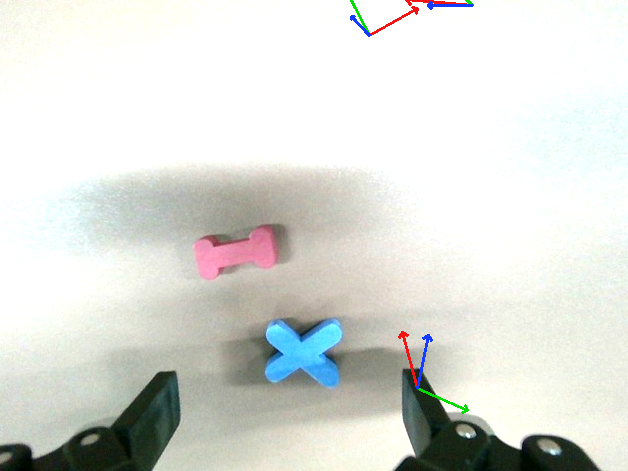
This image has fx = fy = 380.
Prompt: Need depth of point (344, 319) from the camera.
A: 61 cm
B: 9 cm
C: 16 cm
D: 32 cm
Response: C

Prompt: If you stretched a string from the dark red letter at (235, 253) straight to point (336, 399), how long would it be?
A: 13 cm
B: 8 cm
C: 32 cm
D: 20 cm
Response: B

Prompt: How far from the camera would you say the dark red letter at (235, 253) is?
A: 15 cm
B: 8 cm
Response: A

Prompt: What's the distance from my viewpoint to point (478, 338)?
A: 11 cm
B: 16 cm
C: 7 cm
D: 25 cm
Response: B

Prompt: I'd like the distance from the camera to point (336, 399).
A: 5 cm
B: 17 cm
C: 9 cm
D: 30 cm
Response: B

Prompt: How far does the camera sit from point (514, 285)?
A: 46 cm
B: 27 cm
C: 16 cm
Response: C

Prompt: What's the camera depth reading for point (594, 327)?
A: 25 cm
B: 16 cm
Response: B

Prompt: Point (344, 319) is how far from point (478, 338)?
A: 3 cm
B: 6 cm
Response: B

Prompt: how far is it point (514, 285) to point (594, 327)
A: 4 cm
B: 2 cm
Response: A

